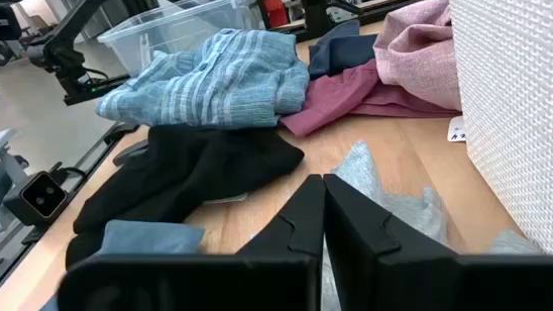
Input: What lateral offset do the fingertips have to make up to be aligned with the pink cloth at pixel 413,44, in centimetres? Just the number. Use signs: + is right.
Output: 13
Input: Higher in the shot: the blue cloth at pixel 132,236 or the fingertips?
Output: The fingertips.
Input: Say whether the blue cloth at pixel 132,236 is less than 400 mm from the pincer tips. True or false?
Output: True.
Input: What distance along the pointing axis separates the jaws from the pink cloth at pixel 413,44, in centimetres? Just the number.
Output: 28
